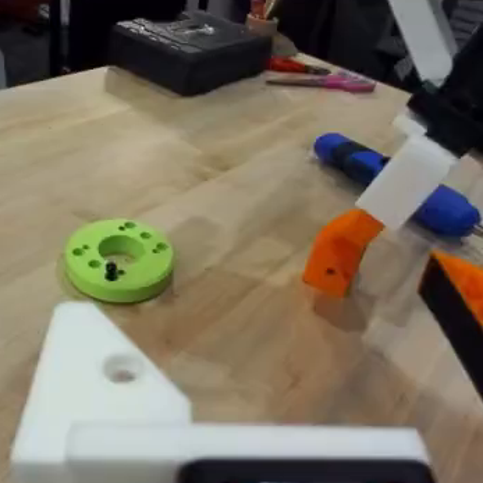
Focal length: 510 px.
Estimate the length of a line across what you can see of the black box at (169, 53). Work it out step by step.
Physical size: about 26.3 cm
Edge pixels: (110, 53), (269, 53)
Size in pixels = 269 - 110 = 159 px
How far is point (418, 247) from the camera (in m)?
0.517
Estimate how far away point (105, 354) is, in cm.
15.6
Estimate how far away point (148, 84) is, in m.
0.752
